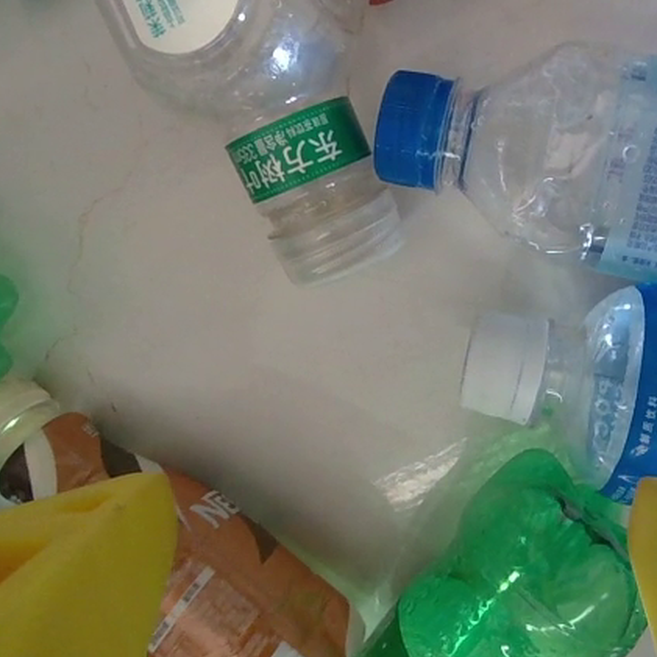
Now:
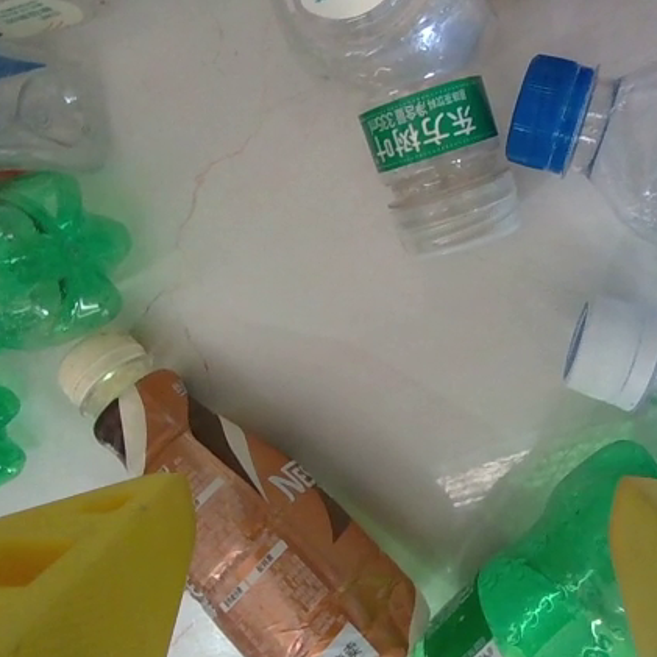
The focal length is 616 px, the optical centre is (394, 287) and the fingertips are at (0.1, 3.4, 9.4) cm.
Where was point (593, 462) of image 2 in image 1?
[504, 474]
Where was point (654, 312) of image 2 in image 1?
[540, 325]
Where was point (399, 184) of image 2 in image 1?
[274, 214]
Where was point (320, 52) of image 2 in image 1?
[169, 88]
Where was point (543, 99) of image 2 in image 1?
[403, 117]
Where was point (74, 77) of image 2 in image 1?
out of view
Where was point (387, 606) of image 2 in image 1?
[322, 619]
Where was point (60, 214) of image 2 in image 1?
out of view
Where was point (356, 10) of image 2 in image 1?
[195, 43]
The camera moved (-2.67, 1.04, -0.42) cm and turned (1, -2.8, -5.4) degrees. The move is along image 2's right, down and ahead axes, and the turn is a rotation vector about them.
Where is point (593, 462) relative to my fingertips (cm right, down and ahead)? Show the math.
In image 1: (504, 474)
Lens distortion: small
Corrected for the turn = (504, 474) rotated by (-1, 2.8, 5.4) degrees = (517, 499)
Parallax in x = 517 - 593 = -76 px
Pixels from centre = 517 - 394 = 123 px
Depth = (focal length * move right - pixels from centre * move ahead) / parallax = (616 * (-2.67) - 123 * (-0.42)) / (-76) = (-1644.72 - (-51.66)) / (-76) = -1593.06 / (-76) = 21.0 cm
Right of the camera = (x - centre x) * depth / focal length = (593 - 394) * 21.0 / 616 = 6.8 cm
Down from the camera = (y - centre y) * depth / focal length = (462 - 287) * 21.0 / 616 = 6.0 cm
Offset = (right, down, depth) - fingertips = (6.8, 6.0, 21.0) - (0.1, 3.4, 9.4) = (6.7, 2.6, 11.6) cm
Between the fingers? no
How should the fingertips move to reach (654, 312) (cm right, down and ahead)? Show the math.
In image 1: (540, 325)
Lens distortion: small
Corrected for the turn = (540, 325) rotated by (-1, 2.8, 5.4) degrees = (568, 352)
Parallax in x = 568 - 654 = -86 px
Pixels from centre = 568 - 394 = 174 px
Depth = (focal length * move right - pixels from centre * move ahead) / parallax = (616 * (-2.67) - 174 * (-0.42)) / (-86) = (-1644.72 - (-73.08)) / (-86) = -1571.64 / (-86) = 18.3 cm
Right of the camera = (x - centre x) * depth / focal length = (654 - 394) * 18.3 / 616 = 7.7 cm
Down from the camera = (y - centre y) * depth / focal length = (312 - 287) * 18.3 / 616 = 0.7 cm
Offset = (right, down, depth) - fingertips = (7.7, 0.7, 18.3) - (0.1, 3.4, 9.4) = (7.6, -2.7, 8.9) cm
Between the fingers? no
